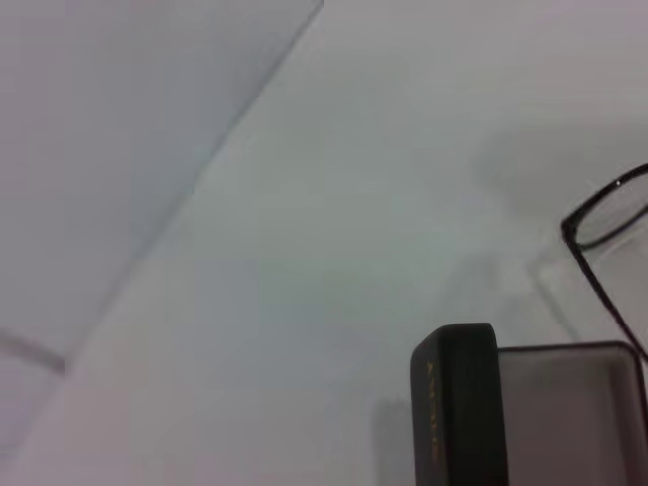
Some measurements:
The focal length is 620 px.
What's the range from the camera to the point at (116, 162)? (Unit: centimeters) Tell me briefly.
The camera is 36.3 centimetres from the point at (116, 162).
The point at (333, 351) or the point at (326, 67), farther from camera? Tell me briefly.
The point at (326, 67) is the more distant one.
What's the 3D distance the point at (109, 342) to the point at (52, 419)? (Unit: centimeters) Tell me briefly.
They're about 5.8 centimetres apart.
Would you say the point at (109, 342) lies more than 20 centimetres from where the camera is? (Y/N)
Y.
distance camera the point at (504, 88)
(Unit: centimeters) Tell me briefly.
40.4 centimetres, roughly.
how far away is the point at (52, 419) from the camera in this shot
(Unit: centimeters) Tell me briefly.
39.2 centimetres from the camera.
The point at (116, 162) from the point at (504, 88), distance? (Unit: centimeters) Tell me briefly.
Around 24.8 centimetres, point to point.
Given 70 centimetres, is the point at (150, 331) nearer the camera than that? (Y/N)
Y.
